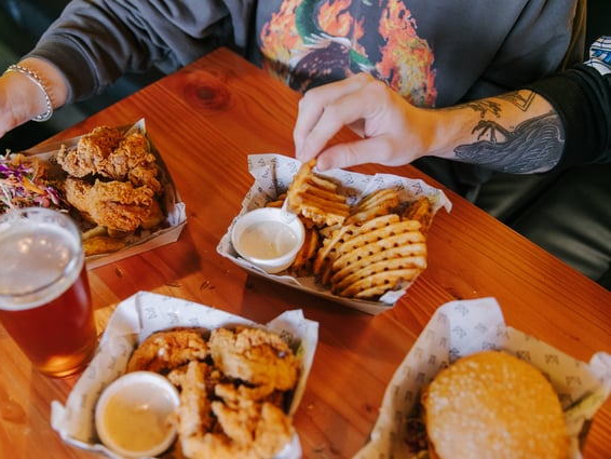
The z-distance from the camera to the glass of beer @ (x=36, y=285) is 522 millimeters.
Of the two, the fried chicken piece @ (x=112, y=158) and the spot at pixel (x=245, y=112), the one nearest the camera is the fried chicken piece @ (x=112, y=158).
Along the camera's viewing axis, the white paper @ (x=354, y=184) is 689 millimeters out.
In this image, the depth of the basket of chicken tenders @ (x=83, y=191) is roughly 659 millimeters.
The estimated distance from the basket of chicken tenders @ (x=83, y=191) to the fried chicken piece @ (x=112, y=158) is 39 millimeters.
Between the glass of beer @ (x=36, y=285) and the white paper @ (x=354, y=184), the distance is 303 millimeters.
